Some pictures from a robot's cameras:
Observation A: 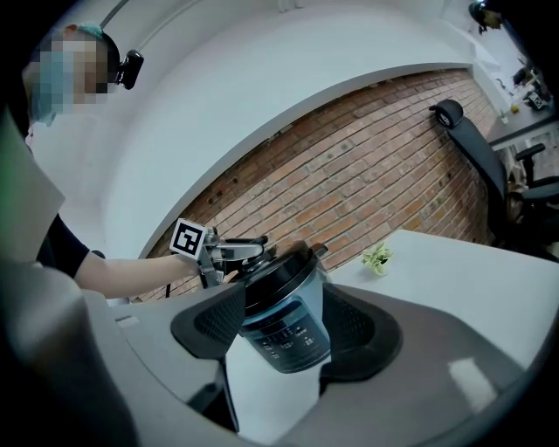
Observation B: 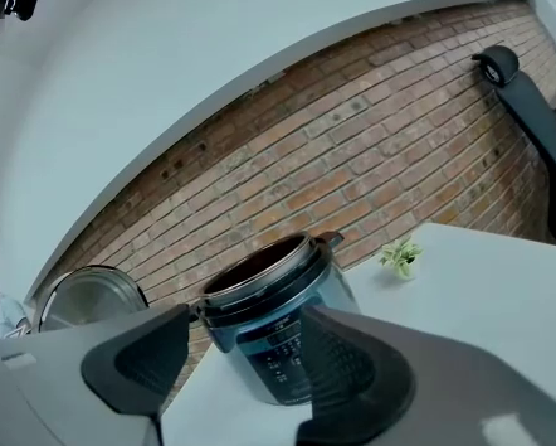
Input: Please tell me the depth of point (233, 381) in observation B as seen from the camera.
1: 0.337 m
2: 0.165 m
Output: 1
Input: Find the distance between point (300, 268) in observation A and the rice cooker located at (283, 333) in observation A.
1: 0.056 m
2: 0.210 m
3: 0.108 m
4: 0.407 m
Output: 3
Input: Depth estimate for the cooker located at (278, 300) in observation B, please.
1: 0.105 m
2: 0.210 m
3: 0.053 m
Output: 2
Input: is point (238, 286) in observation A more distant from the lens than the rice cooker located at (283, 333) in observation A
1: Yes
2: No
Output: 2
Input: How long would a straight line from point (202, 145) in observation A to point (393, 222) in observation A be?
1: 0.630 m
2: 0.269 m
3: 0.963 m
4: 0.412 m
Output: 3
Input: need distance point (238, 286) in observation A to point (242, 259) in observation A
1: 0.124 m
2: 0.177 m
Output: 2
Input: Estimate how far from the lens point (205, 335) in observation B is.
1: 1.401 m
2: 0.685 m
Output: 2
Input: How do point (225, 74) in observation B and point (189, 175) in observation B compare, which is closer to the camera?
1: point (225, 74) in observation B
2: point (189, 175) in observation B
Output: 1
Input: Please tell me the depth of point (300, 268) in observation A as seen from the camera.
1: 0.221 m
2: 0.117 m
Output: 1
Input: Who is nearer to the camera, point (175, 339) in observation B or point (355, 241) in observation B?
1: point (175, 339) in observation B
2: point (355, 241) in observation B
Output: 1
